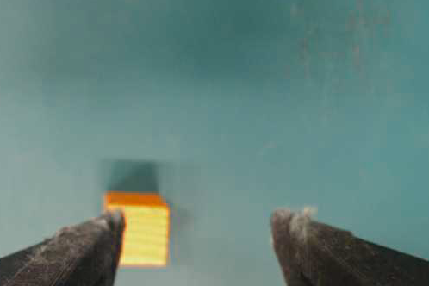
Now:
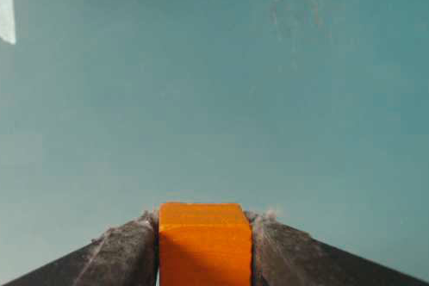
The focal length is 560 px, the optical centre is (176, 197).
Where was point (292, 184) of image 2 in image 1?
hidden
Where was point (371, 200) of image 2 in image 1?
out of view
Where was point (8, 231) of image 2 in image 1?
out of view
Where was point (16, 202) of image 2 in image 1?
out of view
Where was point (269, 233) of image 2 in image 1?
on the gripper
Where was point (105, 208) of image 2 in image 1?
out of view
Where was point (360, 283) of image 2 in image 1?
on the gripper
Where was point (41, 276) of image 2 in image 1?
on the gripper
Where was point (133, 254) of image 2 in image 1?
on the gripper
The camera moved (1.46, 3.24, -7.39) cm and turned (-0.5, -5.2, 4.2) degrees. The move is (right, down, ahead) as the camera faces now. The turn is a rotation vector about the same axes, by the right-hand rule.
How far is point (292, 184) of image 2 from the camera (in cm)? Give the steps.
Match in image 1: hidden, so can't triangulate
Depth by eye ≈ 34.9 cm
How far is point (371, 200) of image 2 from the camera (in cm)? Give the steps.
Match in image 1: out of view, so can't triangulate
Depth by eye ≈ 35.8 cm
